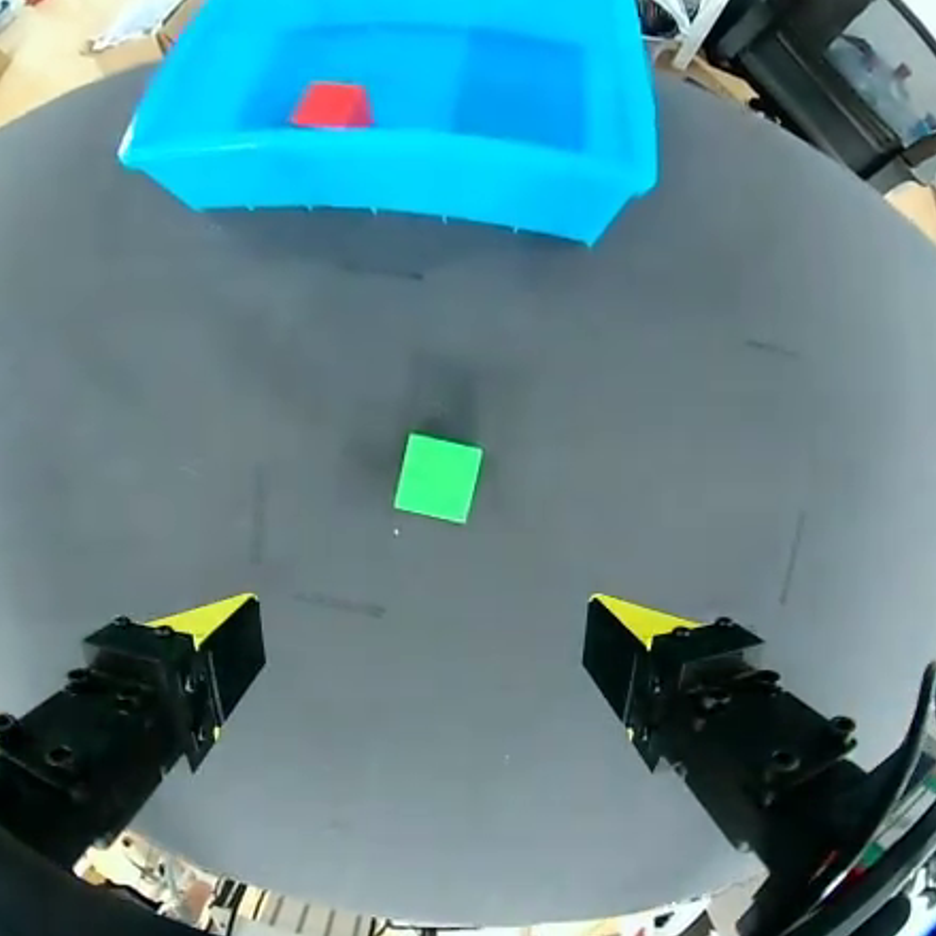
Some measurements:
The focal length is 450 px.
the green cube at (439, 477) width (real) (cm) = 2.8
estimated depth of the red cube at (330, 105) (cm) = 16.3
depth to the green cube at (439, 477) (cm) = 16.8
